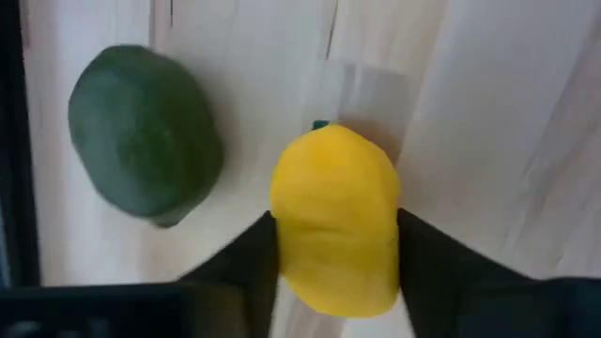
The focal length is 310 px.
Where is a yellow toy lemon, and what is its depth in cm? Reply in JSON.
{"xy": [334, 192], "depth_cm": 8.9}
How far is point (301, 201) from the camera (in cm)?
9.2
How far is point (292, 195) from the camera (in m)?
0.09
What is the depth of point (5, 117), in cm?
19.1
